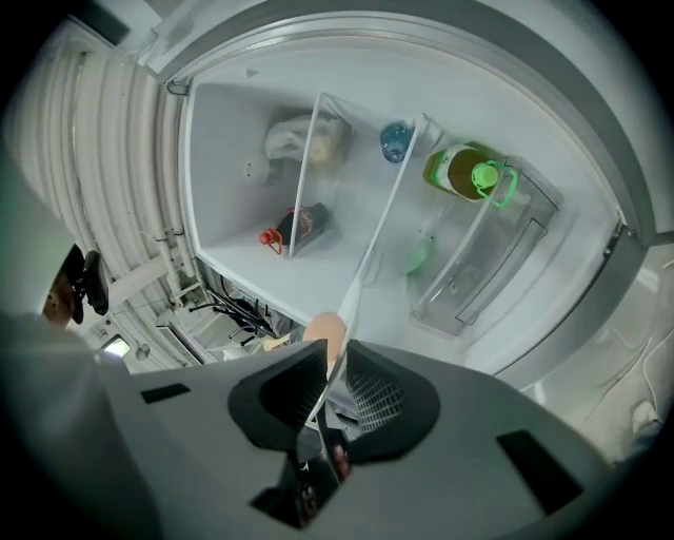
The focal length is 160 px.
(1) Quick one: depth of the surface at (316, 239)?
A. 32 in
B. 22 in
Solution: B.
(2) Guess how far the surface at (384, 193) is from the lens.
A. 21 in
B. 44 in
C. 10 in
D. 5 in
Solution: A.
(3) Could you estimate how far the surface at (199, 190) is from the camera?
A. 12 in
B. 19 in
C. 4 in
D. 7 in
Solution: A.
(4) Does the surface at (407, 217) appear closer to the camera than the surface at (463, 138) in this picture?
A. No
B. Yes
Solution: A.
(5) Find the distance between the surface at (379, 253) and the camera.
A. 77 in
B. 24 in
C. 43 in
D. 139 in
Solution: B.
